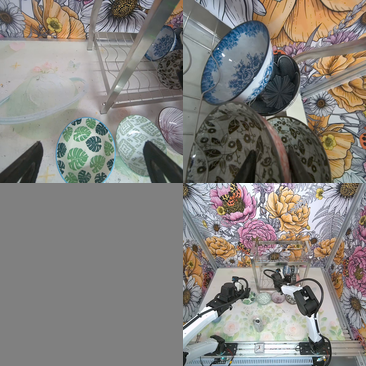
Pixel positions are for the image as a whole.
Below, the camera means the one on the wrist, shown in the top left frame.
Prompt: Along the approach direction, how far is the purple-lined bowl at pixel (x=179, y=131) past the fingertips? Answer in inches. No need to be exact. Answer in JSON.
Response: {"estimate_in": 6}

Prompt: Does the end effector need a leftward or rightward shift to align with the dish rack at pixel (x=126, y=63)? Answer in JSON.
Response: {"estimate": "right"}

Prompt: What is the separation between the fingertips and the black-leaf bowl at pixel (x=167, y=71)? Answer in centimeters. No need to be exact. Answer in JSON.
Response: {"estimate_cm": 41}

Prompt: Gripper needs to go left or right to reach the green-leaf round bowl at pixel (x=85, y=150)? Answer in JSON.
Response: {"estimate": "left"}

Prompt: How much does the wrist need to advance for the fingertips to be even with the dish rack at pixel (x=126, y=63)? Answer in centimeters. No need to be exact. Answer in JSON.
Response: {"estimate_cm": 9}

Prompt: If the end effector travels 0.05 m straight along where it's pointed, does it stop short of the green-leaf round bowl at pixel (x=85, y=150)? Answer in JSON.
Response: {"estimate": true}

